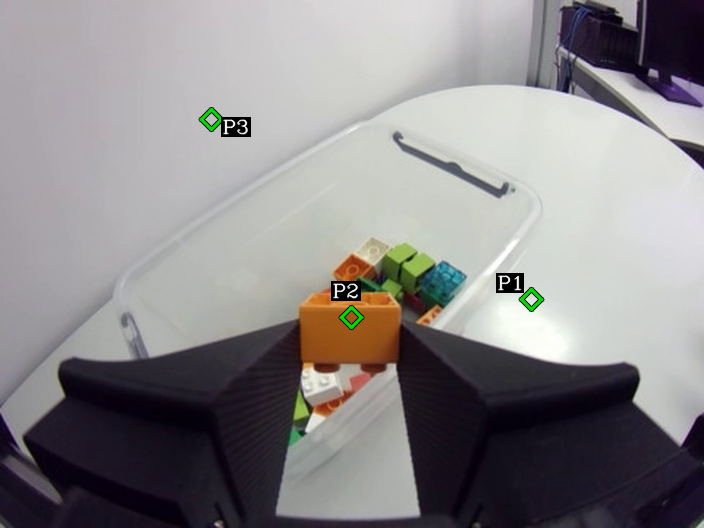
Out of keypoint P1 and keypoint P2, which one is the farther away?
keypoint P1
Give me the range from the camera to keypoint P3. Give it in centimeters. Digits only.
43.3
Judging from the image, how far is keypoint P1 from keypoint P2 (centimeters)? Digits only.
32.8
